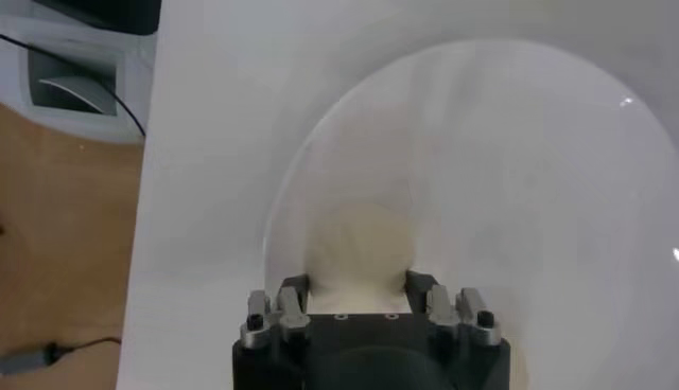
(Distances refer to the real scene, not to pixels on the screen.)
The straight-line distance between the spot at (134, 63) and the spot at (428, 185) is 72.0 cm.
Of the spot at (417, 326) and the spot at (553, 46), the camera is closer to the spot at (417, 326).
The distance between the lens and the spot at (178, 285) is 24.6 cm.
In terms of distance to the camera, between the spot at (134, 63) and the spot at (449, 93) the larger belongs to the spot at (134, 63).
